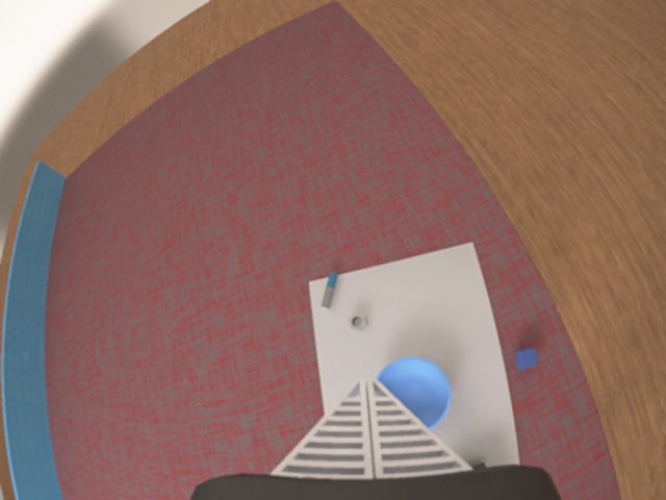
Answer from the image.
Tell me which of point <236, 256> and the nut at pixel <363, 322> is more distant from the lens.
Point <236, 256>.
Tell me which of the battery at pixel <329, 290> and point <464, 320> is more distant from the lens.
The battery at pixel <329, 290>.
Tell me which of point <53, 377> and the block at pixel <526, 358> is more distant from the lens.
Point <53, 377>.
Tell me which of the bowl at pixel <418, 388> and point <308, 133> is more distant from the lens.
Point <308, 133>.
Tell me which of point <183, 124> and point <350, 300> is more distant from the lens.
Point <183, 124>.
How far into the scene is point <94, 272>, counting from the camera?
Approximately 0.588 m.
